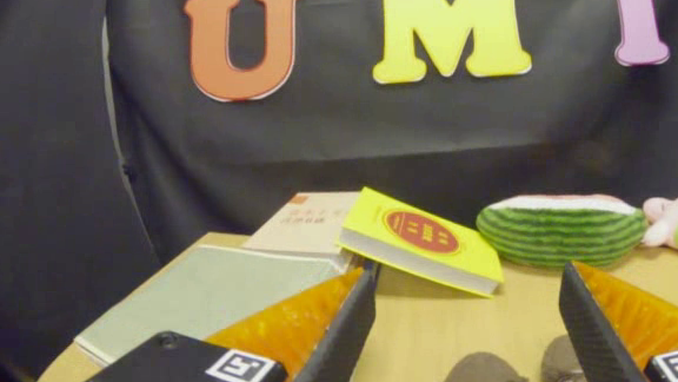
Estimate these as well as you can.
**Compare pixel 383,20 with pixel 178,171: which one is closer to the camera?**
Pixel 383,20.

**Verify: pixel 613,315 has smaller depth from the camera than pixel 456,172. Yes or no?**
Yes.

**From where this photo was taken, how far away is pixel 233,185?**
94.2 cm.

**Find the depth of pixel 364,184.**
84.3 cm.

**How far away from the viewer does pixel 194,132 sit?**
92.6 cm.

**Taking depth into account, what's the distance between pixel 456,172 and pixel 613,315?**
71.7 cm.

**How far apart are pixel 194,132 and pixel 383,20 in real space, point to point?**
56.6 cm.

